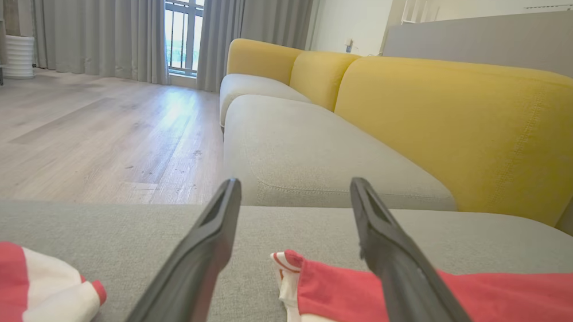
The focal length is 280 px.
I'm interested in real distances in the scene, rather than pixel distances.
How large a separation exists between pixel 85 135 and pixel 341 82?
1427 mm

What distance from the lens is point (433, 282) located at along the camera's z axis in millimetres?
62

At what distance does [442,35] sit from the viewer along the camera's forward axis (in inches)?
50.78

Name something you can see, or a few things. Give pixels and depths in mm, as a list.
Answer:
- garment (529, 302): 250 mm
- yellow backrest (466, 124): 753 mm

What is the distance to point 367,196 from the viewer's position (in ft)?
0.301

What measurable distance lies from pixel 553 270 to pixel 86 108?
95.29 inches

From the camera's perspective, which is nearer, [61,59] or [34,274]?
[34,274]

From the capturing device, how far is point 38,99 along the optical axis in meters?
1.930

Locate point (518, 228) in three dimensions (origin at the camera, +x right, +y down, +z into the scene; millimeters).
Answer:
(428, 124, 491)

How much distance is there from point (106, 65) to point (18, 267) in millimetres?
3632

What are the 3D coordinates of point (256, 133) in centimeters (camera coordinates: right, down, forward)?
(-9.0, -8.3, 83.5)

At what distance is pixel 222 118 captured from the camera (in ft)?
5.647

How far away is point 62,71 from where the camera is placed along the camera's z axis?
3.038 metres

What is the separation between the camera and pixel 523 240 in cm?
43.4

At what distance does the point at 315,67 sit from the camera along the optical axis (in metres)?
2.016

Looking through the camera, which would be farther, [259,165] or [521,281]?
[259,165]

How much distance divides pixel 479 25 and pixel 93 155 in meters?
1.750

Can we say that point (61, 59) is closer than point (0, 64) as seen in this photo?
No
